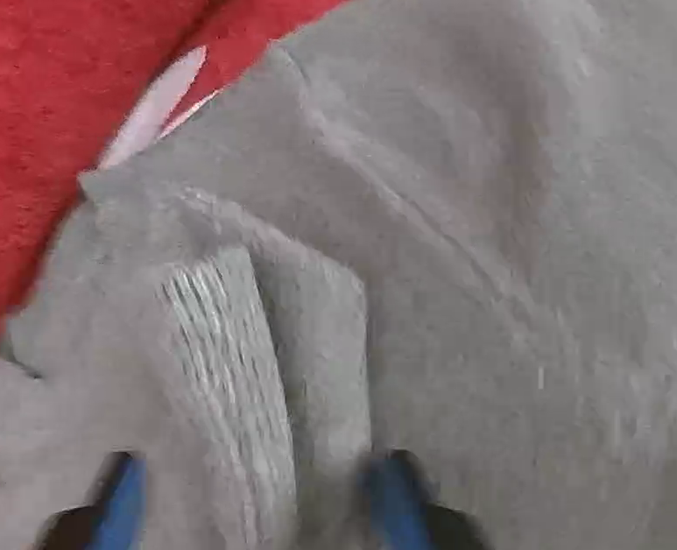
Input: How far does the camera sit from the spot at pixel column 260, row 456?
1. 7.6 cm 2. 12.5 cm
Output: 2
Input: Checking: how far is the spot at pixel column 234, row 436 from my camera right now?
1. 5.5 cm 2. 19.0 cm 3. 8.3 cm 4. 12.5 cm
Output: 4
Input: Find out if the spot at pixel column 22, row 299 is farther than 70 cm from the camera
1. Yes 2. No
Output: 2
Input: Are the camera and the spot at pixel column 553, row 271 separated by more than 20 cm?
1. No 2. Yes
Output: 1
